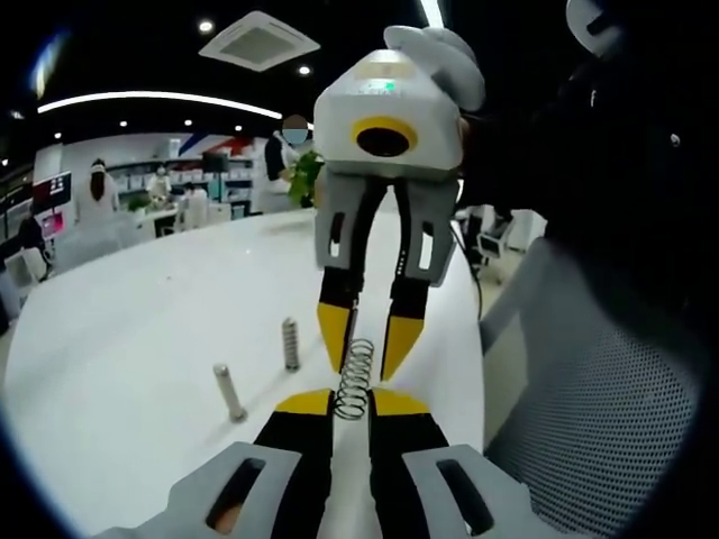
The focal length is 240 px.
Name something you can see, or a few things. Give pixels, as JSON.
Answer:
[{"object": "spring", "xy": [355, 380]}]

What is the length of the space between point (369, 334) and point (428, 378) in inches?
3.99

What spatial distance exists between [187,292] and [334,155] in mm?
407

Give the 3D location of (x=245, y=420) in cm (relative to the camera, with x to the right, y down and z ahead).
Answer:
(-9.3, 12.0, 15.7)

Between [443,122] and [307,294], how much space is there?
13.88 inches

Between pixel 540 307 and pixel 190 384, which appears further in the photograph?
pixel 540 307

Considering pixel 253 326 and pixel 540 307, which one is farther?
pixel 253 326

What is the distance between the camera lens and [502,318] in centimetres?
30.0

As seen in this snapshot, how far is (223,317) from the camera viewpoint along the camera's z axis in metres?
0.304

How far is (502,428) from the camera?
0.554 feet

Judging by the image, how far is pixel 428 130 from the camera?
80 mm

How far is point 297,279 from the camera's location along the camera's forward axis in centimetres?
45.9

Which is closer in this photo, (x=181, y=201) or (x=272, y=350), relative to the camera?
(x=272, y=350)

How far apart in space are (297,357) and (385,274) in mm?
327

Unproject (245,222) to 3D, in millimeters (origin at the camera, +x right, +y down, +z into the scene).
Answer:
(-597, -294, 1157)

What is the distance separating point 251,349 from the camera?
24.7 cm

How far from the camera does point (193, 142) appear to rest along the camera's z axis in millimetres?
3547

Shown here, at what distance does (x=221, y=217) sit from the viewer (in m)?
2.858
